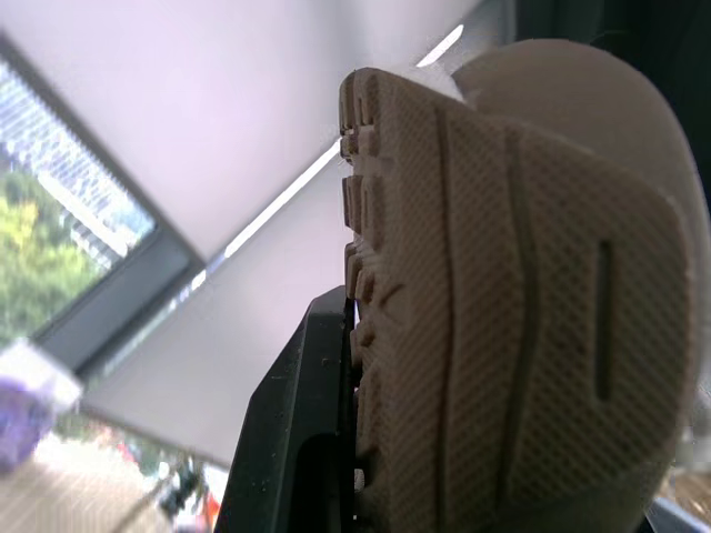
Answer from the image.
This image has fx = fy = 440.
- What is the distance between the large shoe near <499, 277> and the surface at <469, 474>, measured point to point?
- 25mm
